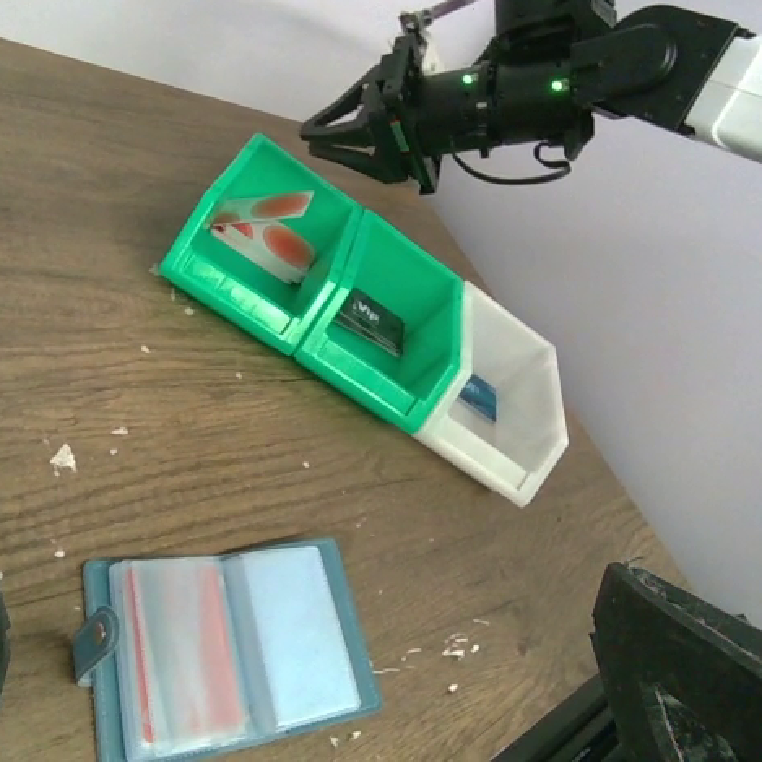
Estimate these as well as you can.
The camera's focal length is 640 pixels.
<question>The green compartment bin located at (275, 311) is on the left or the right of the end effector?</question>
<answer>left</answer>
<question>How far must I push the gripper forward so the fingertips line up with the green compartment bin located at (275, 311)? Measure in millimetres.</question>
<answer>392mm</answer>
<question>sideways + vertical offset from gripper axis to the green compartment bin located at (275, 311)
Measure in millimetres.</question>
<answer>left by 18mm / down by 88mm</answer>
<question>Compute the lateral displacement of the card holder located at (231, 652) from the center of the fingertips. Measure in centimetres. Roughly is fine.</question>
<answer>left by 4cm</answer>
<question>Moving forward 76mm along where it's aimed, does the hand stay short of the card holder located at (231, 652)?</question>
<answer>yes</answer>
